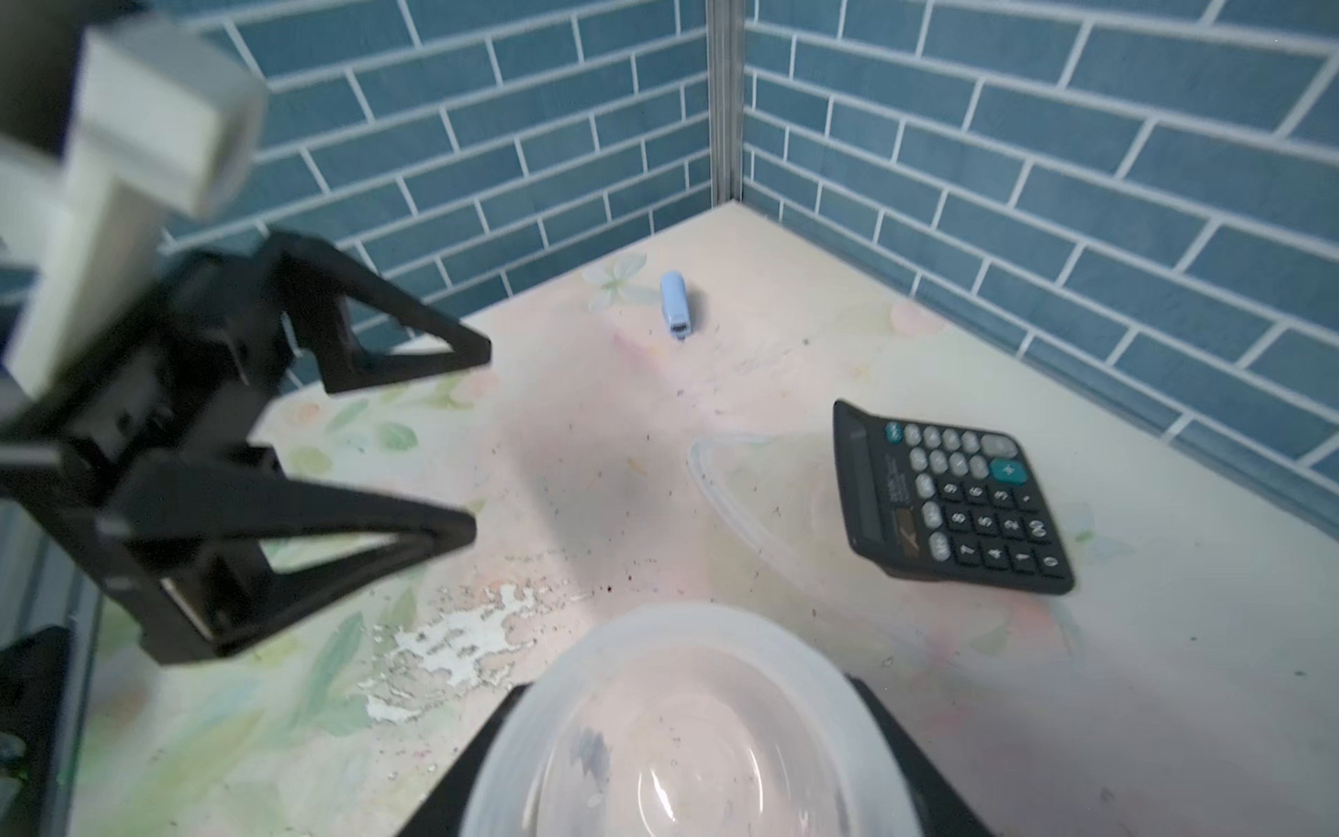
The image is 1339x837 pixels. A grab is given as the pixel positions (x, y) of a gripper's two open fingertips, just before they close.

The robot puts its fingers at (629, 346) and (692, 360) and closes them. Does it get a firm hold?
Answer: No

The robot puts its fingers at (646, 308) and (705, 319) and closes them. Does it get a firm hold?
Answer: Yes

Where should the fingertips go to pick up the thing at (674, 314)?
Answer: [[653, 318], [696, 311]]

